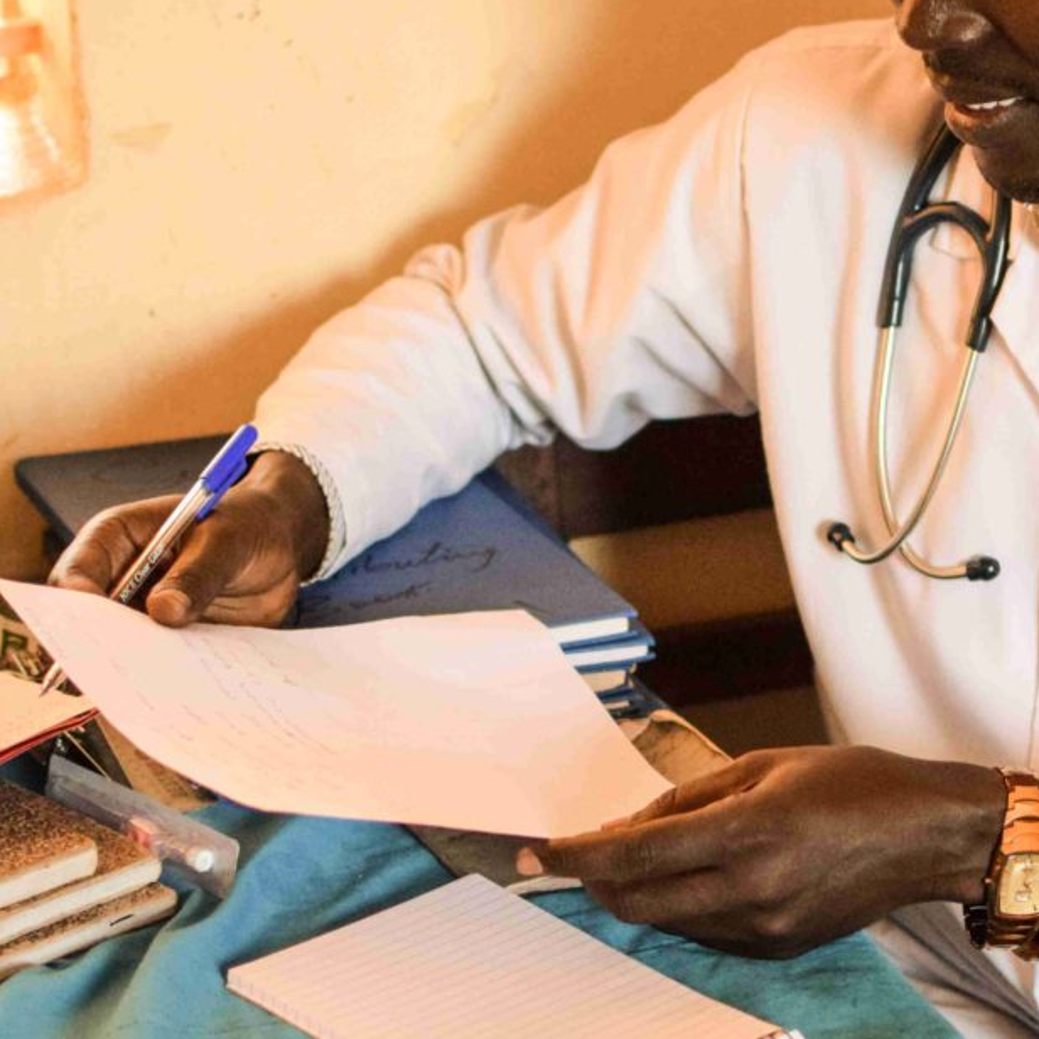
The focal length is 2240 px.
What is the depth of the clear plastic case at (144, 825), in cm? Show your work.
Edge pixels: (48, 763), (235, 874)
Physical size ≈ 12.6 cm
Size in the image = √((235 - 48)² + (874 - 763)²) = 217 px
Depth = focal length × physical size / size in the image = 2240 × 12.6 / 217 = 130.1 cm
